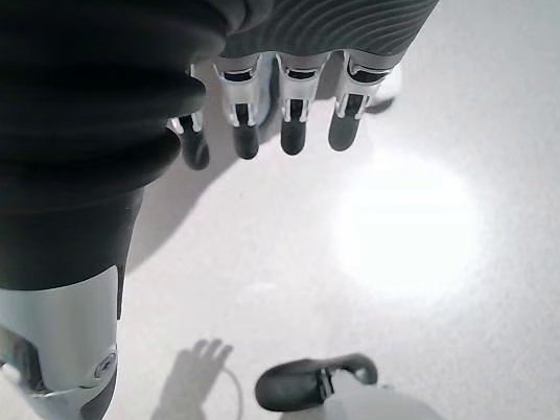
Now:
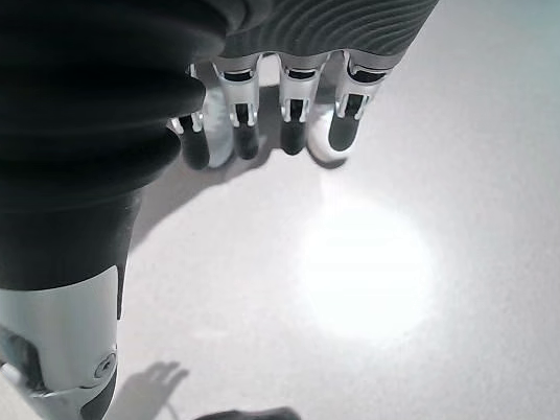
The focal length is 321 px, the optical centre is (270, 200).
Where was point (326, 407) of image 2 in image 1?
[399, 351]
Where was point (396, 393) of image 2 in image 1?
[472, 333]
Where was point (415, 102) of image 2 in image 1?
[466, 27]
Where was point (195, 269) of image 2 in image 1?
[250, 229]
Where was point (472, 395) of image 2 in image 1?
[556, 329]
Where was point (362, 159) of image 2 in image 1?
[411, 97]
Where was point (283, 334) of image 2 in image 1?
[347, 284]
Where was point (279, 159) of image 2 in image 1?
[321, 109]
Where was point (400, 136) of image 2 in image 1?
[452, 66]
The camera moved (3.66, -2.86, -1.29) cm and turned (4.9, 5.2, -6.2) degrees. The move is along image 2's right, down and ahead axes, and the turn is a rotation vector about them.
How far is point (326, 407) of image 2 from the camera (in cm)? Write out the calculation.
Same point in image 1: (399, 351)
Lens distortion: small
Corrected for the turn = (399, 351) rotated by (-4.9, -5.2, 6.2) degrees = (353, 393)
Parallax in x = 353 - 326 = 27 px
Pixels from centre = 353 - 270 = 83 px
Depth = (focal length · move right - pixels from centre · move ahead) / parallax = (321 · 3.66 - 83 · (-1.29)) / 27 = (1174.86 - (-107.07)) / 27 = 1281.93 / 27 = 47.5 cm
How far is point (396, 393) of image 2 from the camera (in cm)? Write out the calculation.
Same point in image 1: (472, 333)
Lens distortion: small
Corrected for the turn = (472, 333) rotated by (-4.9, -5.2, 6.2) degrees = (424, 378)
Parallax in x = 424 - 396 = 28 px
Pixels from centre = 424 - 270 = 154 px
Depth = (focal length · move right - pixels from centre · move ahead) / parallax = (321 · 3.66 - 154 · (-1.29)) / 28 = (1174.86 - (-198.66)) / 28 = 1373.52 / 28 = 49.1 cm
